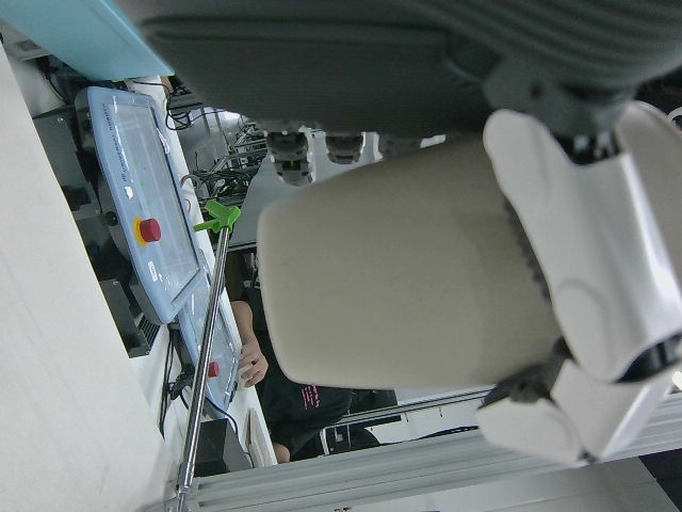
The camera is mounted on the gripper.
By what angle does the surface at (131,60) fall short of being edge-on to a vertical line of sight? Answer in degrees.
4
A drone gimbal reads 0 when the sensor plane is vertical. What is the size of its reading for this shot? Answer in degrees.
1
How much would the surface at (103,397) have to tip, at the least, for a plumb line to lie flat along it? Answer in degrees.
90
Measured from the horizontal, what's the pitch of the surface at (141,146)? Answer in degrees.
3
